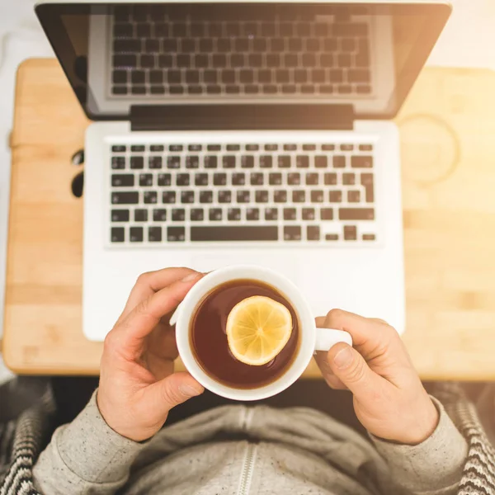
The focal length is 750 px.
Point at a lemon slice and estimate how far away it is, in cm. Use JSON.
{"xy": [258, 330], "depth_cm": 63.6}
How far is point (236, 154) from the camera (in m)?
0.750
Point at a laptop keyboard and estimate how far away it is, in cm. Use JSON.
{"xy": [242, 192], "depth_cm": 74.7}
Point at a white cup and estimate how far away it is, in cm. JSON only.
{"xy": [299, 306], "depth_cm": 62.5}
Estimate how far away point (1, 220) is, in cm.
93.7
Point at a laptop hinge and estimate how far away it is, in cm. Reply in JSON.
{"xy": [242, 117], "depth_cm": 75.4}
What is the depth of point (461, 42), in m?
0.829
